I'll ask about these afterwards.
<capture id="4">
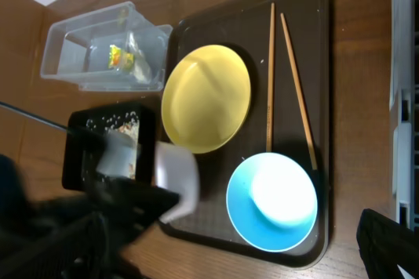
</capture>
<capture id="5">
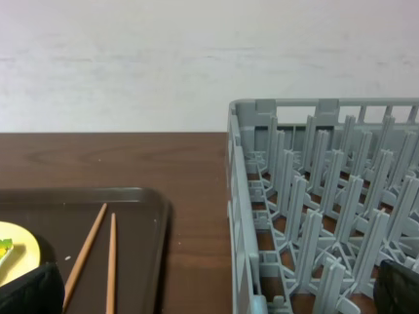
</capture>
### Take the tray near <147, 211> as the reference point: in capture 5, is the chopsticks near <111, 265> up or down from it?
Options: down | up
down

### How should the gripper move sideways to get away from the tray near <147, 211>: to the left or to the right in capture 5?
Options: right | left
right

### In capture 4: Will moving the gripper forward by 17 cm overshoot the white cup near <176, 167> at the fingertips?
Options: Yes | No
No

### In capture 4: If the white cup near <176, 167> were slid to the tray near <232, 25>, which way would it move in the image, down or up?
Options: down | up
up

